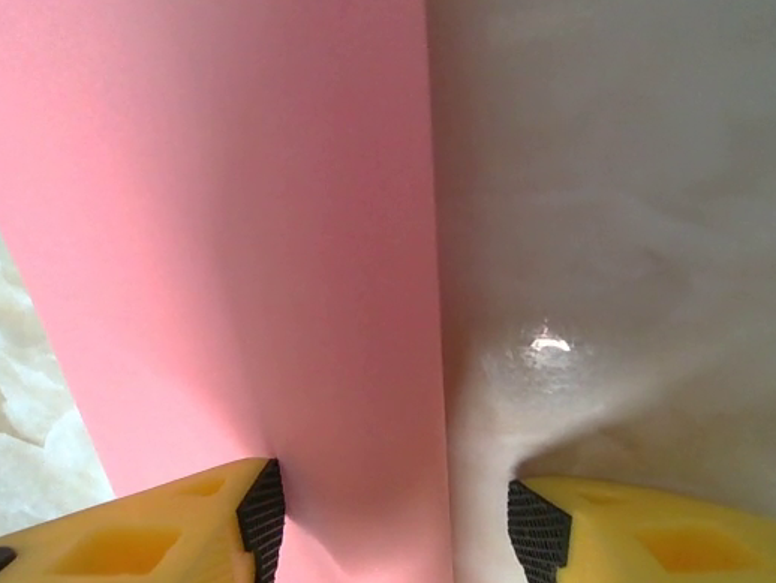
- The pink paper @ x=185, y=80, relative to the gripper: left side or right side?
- From what I can see, left.
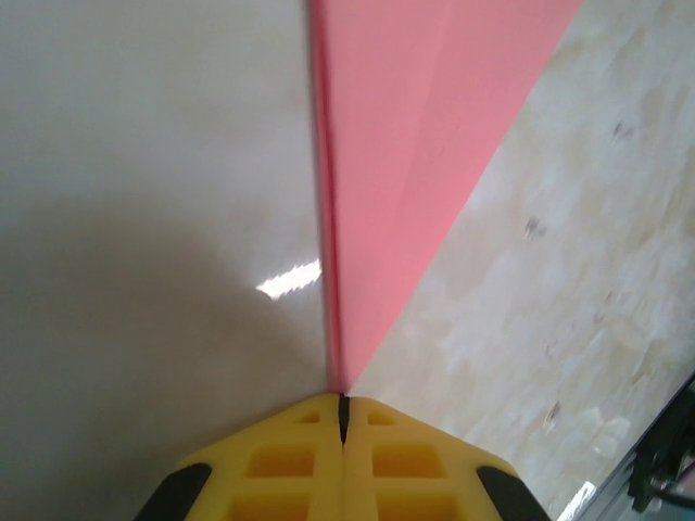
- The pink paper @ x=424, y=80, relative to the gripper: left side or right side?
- From what I can see, right.
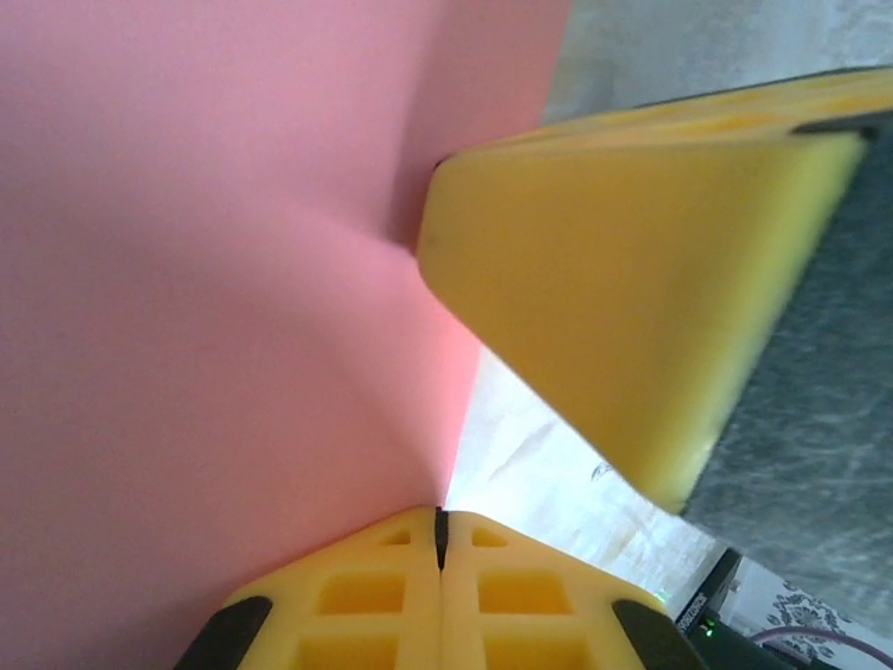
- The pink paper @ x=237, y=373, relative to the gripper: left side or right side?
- From what I can see, left.
